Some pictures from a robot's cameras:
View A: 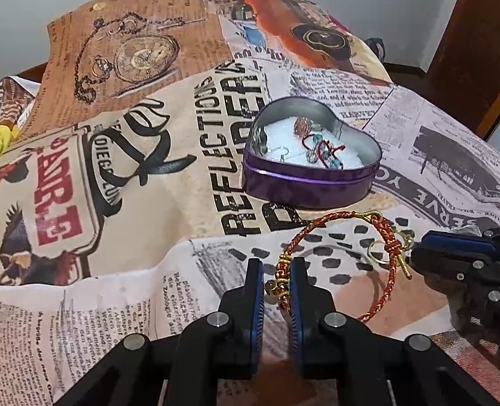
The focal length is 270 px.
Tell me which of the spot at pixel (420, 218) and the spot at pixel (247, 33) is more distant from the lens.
the spot at pixel (247, 33)

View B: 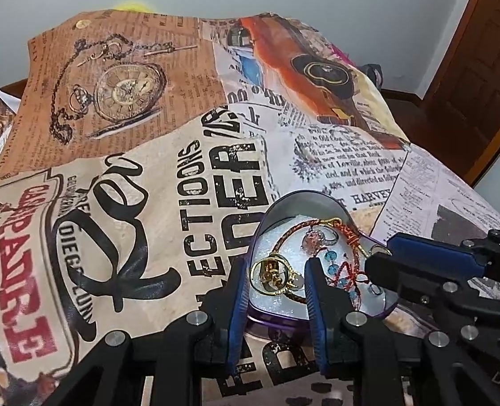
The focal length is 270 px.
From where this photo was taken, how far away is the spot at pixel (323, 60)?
562 mm

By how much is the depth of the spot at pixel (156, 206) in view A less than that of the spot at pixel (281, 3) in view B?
914 mm

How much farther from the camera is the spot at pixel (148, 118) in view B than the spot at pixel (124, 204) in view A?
190 mm

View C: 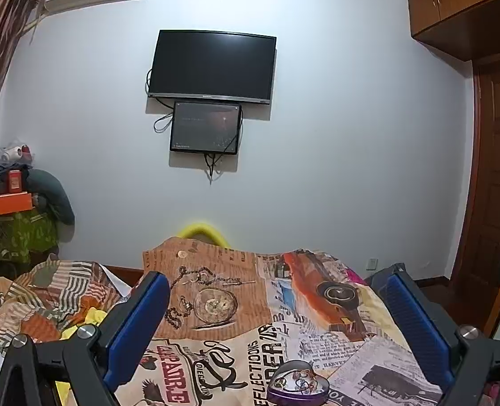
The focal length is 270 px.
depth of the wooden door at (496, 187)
1387 mm

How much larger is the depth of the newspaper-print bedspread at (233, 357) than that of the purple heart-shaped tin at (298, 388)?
128 mm

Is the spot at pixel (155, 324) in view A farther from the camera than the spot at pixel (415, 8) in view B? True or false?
false

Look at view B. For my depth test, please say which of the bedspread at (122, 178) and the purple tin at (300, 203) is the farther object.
the bedspread

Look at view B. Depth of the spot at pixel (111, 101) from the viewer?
379 mm

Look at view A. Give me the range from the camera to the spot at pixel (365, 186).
177 mm

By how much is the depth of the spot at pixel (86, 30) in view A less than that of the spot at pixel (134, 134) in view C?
1111 mm

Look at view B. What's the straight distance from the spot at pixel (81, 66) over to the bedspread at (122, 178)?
303 mm

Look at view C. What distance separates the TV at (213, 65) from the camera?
1411 mm

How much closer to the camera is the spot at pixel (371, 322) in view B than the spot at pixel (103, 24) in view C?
1277 mm

